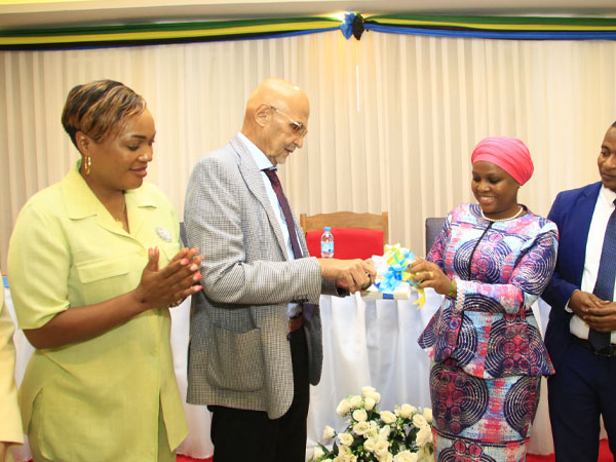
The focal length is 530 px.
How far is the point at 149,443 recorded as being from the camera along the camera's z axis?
146 centimetres

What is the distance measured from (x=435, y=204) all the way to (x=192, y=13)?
3158mm

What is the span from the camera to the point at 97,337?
145 cm

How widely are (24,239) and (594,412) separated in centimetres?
190

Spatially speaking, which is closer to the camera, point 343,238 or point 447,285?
point 447,285

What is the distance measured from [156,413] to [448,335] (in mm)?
998

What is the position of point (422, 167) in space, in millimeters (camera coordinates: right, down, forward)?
(1214, -669, 5587)

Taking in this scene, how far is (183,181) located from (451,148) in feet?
9.56

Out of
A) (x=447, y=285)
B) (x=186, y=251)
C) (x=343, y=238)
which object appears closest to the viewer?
(x=186, y=251)

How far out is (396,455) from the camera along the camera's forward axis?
6.85 ft

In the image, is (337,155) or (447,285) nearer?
(447,285)

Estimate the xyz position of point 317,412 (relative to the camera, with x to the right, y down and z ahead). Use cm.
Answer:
(6, 99, 292)

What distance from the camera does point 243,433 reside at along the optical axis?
62.0 inches

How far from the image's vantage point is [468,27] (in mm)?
5331

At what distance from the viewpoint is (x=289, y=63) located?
5.65 meters

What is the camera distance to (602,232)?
190cm

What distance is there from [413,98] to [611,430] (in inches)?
170

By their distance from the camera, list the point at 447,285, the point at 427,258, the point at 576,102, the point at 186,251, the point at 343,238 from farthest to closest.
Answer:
the point at 576,102
the point at 343,238
the point at 427,258
the point at 447,285
the point at 186,251

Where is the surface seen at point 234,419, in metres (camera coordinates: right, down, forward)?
(-0.21, 0.55, 1.58)

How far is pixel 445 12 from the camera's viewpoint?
17.8 feet

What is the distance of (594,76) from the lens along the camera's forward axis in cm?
548

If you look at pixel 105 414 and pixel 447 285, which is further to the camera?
pixel 447 285

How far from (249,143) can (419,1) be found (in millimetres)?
4120
